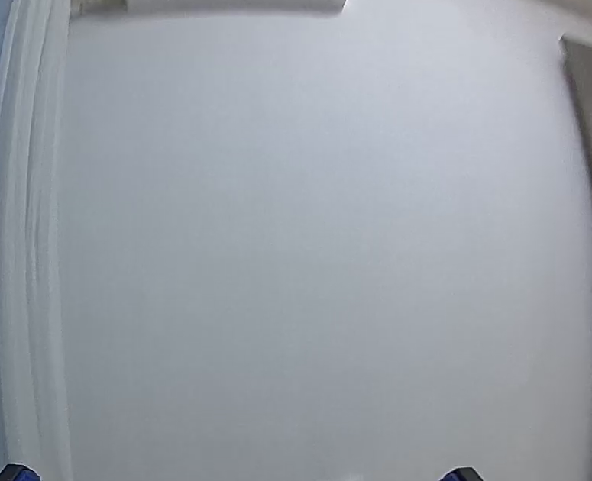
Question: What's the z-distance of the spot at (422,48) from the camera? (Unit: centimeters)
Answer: 172.1 centimeters.

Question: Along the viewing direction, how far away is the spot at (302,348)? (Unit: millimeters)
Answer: 1440 millimeters.

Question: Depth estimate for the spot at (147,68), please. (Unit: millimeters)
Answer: 1546 millimeters.

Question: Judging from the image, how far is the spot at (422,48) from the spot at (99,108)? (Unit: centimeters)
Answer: 122.5 centimeters.

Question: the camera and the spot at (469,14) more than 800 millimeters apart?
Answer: Yes.

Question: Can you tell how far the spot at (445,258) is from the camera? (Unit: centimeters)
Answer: 156.6 centimeters.

